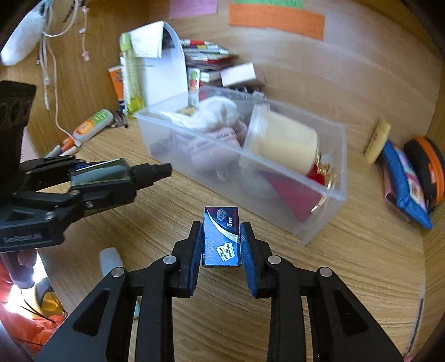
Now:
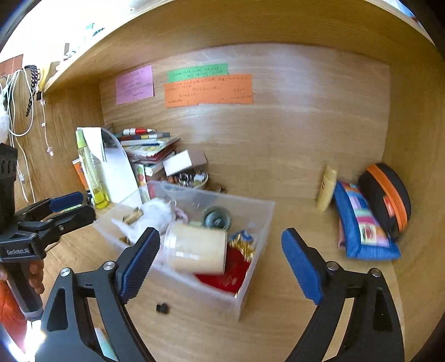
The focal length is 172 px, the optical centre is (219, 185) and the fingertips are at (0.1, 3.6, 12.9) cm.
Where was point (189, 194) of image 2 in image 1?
[248, 105]
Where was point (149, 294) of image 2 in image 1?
[193, 204]
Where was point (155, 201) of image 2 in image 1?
[217, 98]
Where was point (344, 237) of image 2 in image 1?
[393, 188]
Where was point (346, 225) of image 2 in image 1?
[397, 177]
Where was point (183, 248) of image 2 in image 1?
[274, 130]
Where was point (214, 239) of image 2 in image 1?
[305, 131]
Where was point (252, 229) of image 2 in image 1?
[322, 149]
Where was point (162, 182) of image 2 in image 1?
[219, 88]
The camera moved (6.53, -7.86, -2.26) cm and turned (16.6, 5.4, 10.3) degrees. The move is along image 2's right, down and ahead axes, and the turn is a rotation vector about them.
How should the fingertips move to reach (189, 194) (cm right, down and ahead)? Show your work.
Match in image 1: (248, 105)
Lens distortion: too large to triangulate
Estimated depth ~ 31.5 cm
Right of the camera = (x - centre x) * depth / focal length = (189 - 219) * 31.5 / 172 = -5.5 cm
Down from the camera = (y - centre y) * depth / focal length = (194 - 185) * 31.5 / 172 = 1.6 cm
Offset = (right, down, depth) - fingertips = (-5.5, 1.6, 31.5) - (0.1, 3.6, 12.9) = (-5.6, -2.0, 18.6) cm
If I closed now, would that point be between the fingertips? no
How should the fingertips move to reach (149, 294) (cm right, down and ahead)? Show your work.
Match in image 1: (193, 204)
Lens distortion: too large to triangulate
Estimated depth ~ 20.0 cm
Right of the camera ~ -10.4 cm
Down from the camera ~ 15.9 cm
Offset = (right, down, depth) - fingertips = (-10.4, 15.9, 20.0) - (0.1, 3.6, 12.9) = (-10.5, 12.3, 7.1) cm
If I closed now, would that point be between the fingertips? no
